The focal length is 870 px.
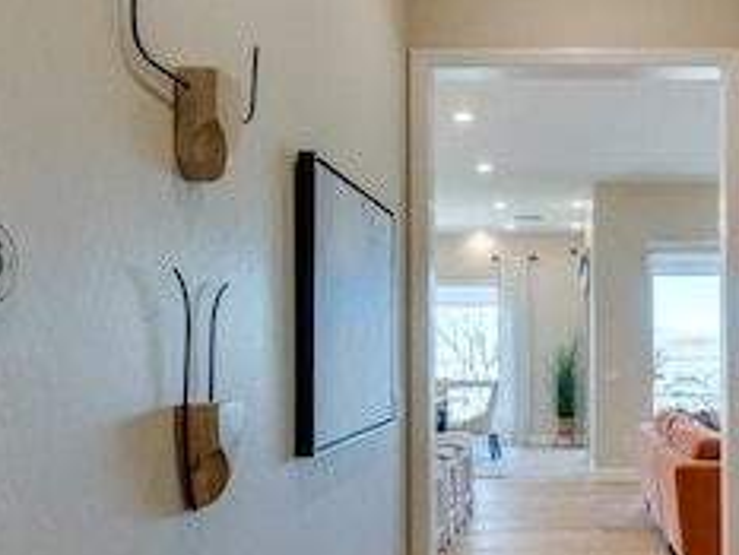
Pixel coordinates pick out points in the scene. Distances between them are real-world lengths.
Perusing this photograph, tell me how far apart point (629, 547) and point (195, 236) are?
14.2 feet

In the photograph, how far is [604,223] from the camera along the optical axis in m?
8.36

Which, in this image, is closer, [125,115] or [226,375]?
[125,115]

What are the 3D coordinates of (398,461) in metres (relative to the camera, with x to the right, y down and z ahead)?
(0.14, 0.75, 3.55)

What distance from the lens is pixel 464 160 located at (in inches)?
294

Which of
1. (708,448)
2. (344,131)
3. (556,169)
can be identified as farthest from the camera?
(556,169)

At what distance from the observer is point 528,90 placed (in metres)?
5.44

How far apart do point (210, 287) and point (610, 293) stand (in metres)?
7.04

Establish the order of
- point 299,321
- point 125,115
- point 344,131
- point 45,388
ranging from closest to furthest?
point 45,388 < point 125,115 < point 299,321 < point 344,131

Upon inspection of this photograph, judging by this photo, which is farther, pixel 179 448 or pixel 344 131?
pixel 344 131

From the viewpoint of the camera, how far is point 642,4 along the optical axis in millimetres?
3616

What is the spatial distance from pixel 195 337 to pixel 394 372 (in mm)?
1707

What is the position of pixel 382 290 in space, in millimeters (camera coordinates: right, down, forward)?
(72, 51, 3169)

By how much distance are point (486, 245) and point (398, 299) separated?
8.07 meters

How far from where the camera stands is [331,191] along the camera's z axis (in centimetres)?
253

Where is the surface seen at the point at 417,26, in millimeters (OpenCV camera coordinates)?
(241, -1054, 3840)

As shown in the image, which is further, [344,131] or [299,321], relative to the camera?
[344,131]

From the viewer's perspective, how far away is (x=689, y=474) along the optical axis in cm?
427

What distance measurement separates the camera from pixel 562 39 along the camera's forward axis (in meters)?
3.68

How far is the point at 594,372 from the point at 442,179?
2.38 metres

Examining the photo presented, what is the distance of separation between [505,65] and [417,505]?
1.90 m

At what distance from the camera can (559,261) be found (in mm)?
11209

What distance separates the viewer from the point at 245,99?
6.67ft
